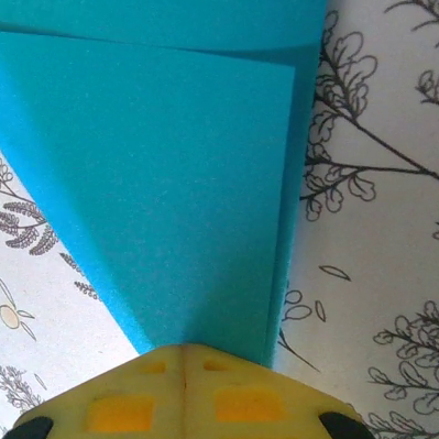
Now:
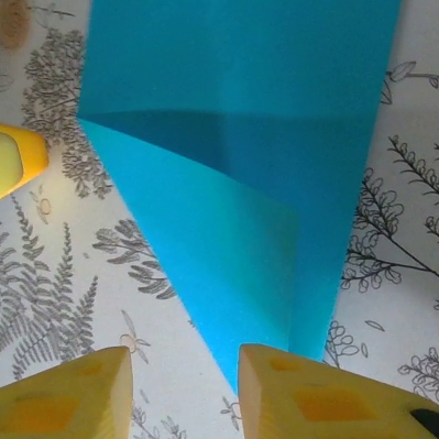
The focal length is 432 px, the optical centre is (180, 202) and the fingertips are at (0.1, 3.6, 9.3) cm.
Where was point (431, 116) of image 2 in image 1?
out of view
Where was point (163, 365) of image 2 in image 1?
[54, 343]
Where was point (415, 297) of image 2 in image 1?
[400, 221]
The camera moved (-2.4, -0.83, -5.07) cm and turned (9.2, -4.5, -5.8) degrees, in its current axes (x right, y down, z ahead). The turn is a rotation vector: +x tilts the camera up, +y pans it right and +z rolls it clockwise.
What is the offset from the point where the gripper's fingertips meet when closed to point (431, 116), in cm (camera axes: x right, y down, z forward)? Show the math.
Same point in image 1: out of view, so can't triangulate
Depth by eye ≈ 10.4 cm
Right of the camera = (x - centre x) · depth / focal length = (431 - 180) · 10.4 / 432 = 6.0 cm
Down from the camera = (y - centre y) · depth / focal length = (116 - 202) · 10.4 / 432 = -2.1 cm
From the fingertips = (right, down, depth) - fingertips = (6.0, -2.1, 10.4) - (0.1, 3.6, 9.3) = (5.9, -5.7, 1.1) cm
Would closing now pinch that exact spot? no
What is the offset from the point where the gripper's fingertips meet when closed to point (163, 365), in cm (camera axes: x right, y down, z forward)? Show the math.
Same point in image 1: (54, 343)
Lens distortion: small
Without the rotation = (54, 343) rotated by (-9.2, 4.5, 5.8) degrees = (65, 408)
Parallax in x = 65 - 163 = -98 px
Pixels from centre = 65 - 180 = -115 px
Depth = (focal length · move right - pixels from centre · move ahead) / parallax = (432 · (-2.4) - (-115) · (-5.07)) / (-98) = (-1036.8 - 583.05) / (-98) = -1619.85 / (-98) = 16.5 cm
Right of the camera = (x - centre x) · depth / focal length = (163 - 180) · 16.5 / 432 = -0.6 cm
Down from the camera = (y - centre y) · depth / focal length = (365 - 202) · 16.5 / 432 = 6.2 cm
From the fingertips = (right, down, depth) - fingertips = (-0.6, 6.2, 16.5) - (0.1, 3.6, 9.3) = (-0.7, 2.6, 7.2) cm
Would closing now pinch that exact spot? no
